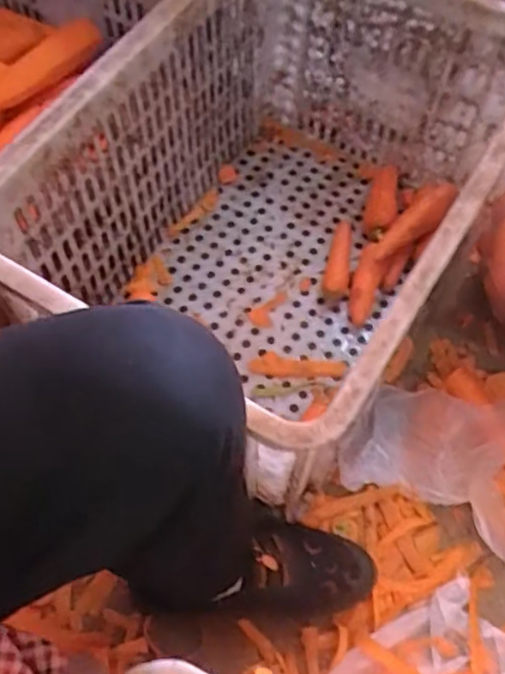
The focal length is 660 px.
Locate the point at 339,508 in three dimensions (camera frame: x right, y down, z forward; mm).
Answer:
(93, 183, 695)

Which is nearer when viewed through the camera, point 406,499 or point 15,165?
point 15,165

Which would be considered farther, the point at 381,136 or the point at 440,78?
the point at 381,136

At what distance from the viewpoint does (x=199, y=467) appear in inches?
12.58

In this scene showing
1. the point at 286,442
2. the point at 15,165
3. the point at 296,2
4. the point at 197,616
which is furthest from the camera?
the point at 296,2

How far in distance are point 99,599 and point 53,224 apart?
374mm

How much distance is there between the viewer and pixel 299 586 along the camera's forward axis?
2.052 feet

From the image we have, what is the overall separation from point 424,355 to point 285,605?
334 mm

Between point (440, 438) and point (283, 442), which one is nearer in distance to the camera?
point (283, 442)

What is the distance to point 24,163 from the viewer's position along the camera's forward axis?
0.568 metres

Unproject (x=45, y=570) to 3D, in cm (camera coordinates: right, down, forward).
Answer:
(-10.5, 11.9, 33.3)

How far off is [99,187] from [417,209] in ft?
1.163

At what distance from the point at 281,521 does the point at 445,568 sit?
0.178 m

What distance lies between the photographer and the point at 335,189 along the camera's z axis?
869 millimetres

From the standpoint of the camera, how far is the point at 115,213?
711mm

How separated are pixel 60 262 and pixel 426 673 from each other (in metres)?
0.537

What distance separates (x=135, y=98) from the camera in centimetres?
64.3

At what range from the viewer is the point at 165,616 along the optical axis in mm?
636

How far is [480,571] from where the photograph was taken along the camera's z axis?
26.30 inches

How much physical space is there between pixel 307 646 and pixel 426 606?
128 mm

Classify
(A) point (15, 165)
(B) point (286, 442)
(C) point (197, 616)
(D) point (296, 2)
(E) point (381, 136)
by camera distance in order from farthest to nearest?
1. (E) point (381, 136)
2. (D) point (296, 2)
3. (C) point (197, 616)
4. (A) point (15, 165)
5. (B) point (286, 442)

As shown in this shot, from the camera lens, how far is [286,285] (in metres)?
0.809

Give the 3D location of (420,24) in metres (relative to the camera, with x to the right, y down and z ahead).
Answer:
(0.192, -0.354, 0.774)
